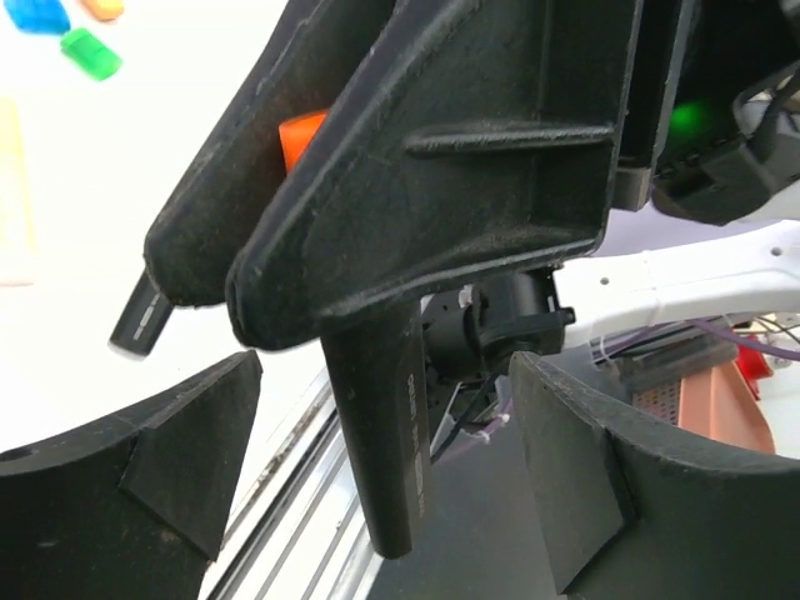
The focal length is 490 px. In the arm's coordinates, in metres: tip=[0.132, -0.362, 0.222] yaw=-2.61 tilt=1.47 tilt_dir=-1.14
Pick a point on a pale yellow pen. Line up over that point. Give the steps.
Pale yellow pen: pixel (18, 243)
Where the gripper would land: (384, 360)
Gap right in the picture ~ -0.106 m
Gap up in the picture ~ 0.110 m
Picture right, in the arm's axes = (cos(yaw), sin(yaw)) = (cos(-2.61), sin(-2.61)) = (-0.862, -0.507)
Picture up, in the arm's axes = (-sin(yaw), cos(yaw)) = (0.507, -0.862)
Move = gap right * picture right + gap up * picture up = -0.106 * (-0.862, -0.507) + 0.110 * (0.507, -0.862) = (0.147, -0.041) m
New position = tip + move = (0.132, -0.362) + (0.147, -0.041) = (0.279, -0.403) m
Length of the move = sqrt(0.147**2 + (-0.041)**2) = 0.153 m
Lined up before moving (within 0.02 m)? 0.153 >= 0.02, so no
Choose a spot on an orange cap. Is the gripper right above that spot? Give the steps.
Orange cap: pixel (295, 131)
Where the gripper would land: (384, 360)
Gap right in the picture ~ -0.064 m
Gap up in the picture ~ -0.001 m
Picture right, in the arm's axes = (cos(yaw), sin(yaw)) = (cos(-2.61), sin(-2.61)) = (-0.862, -0.507)
Picture up, in the arm's axes = (-sin(yaw), cos(yaw)) = (0.507, -0.862)
Move = gap right * picture right + gap up * picture up = -0.064 * (-0.862, -0.507) + (-0.001) * (0.507, -0.862) = (0.055, 0.033) m
New position = tip + move = (0.132, -0.362) + (0.055, 0.033) = (0.187, -0.329) m
Length of the move = sqrt(0.055**2 + 0.033**2) = 0.064 m
Lined up (within 0.02 m)? 0.064 >= 0.02, so no
